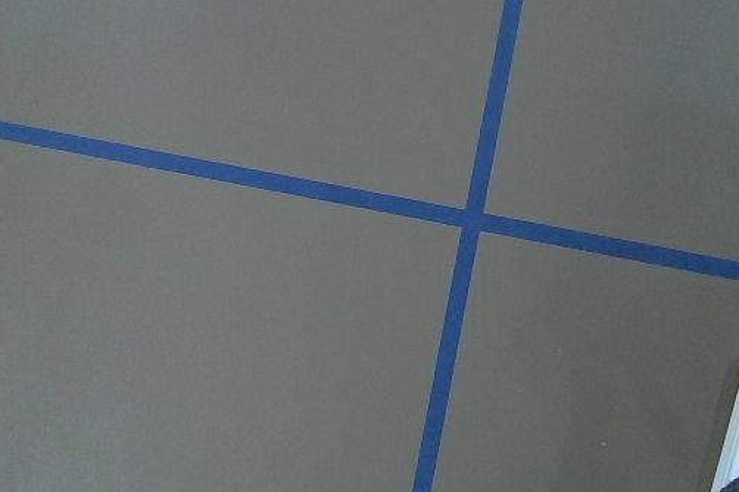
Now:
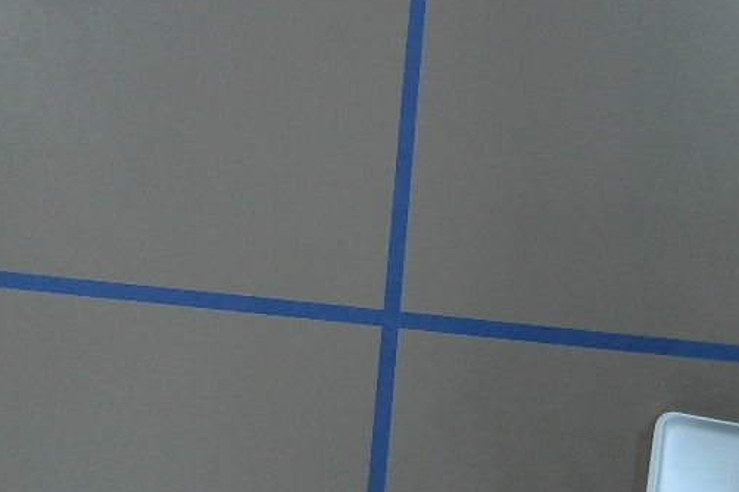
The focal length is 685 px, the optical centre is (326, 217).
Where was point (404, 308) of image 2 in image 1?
[487, 211]
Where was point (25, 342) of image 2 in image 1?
[76, 209]
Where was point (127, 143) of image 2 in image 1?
[197, 2]
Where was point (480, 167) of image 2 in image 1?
[589, 61]
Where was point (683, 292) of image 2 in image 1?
out of view
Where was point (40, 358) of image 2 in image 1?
[91, 228]
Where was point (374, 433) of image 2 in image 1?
[443, 339]
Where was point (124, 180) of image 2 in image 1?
[191, 43]
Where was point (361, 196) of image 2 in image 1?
[452, 83]
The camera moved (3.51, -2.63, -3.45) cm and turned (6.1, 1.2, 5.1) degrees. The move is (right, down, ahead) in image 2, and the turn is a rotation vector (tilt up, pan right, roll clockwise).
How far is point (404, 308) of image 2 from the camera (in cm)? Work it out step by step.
Same point in image 1: (487, 211)
Lens distortion: small
Corrected for the turn = (487, 211) rotated by (-6.1, -1.2, -5.1) degrees = (475, 270)
Parallax in x = 475 - 404 = 71 px
Pixels from centre = 475 - 326 = 149 px
Depth = (focal length × move right - pixels from centre × move ahead) / parallax = (685 × 3.51 - 149 × (-3.45)) / 71 = (2404.35 - (-514.05)) / 71 = 2918.4 / 71 = 41.1 cm
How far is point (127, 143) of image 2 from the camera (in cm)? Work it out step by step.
Same point in image 1: (197, 2)
Lens distortion: small
Corrected for the turn = (197, 2) rotated by (-6.1, -1.2, -5.1) degrees = (171, 91)
Parallax in y = 91 - 143 = -52 px
Pixels from centre = 91 - 217 = -126 px
Depth = (focal length × move down - pixels from centre × move ahead) / parallax = (685 × (-2.63) - (-126) × (-3.45)) / (-52) = (-1801.55 - 434.7) / (-52) = -2236.25 / (-52) = 43.0 cm
